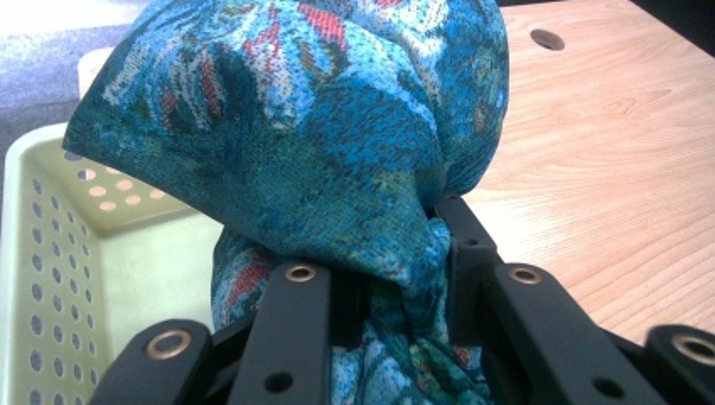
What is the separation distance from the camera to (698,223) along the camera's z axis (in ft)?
1.115

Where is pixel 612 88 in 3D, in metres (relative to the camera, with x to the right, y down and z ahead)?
(0.318, -0.141, 0.450)

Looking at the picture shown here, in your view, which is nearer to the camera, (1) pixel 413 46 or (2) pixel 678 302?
(1) pixel 413 46

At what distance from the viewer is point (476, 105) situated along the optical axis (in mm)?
92

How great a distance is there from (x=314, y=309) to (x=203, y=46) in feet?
0.181

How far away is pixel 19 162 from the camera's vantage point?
0.581 ft

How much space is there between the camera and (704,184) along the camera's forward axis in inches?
14.64

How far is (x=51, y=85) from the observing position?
1.147 m

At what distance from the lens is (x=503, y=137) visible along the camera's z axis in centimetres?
36.7

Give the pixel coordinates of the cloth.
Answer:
(338, 127)

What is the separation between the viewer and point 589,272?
0.291m

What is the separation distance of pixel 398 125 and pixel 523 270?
3.9cm

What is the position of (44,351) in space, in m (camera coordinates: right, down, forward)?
(-0.130, 0.062, 0.152)

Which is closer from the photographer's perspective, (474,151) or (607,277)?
(474,151)

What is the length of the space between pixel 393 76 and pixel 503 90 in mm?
40

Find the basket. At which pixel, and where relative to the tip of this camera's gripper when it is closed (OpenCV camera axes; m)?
(51, 253), offset (-0.160, 0.018, 0.065)

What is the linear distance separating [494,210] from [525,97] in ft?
0.577

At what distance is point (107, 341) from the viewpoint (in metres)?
0.210
